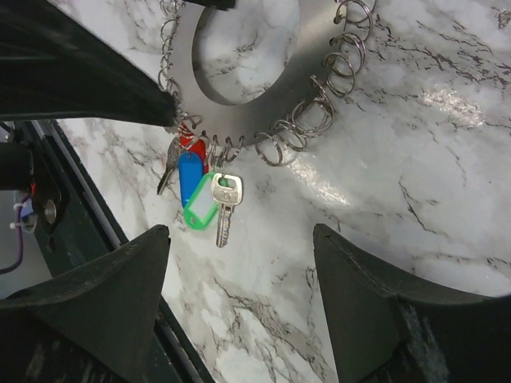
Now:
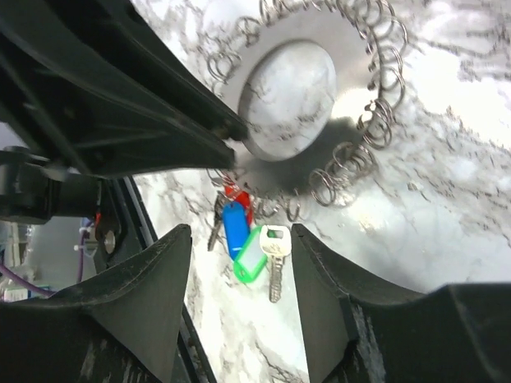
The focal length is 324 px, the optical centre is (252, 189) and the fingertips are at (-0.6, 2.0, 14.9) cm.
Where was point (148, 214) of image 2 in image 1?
[90, 177]
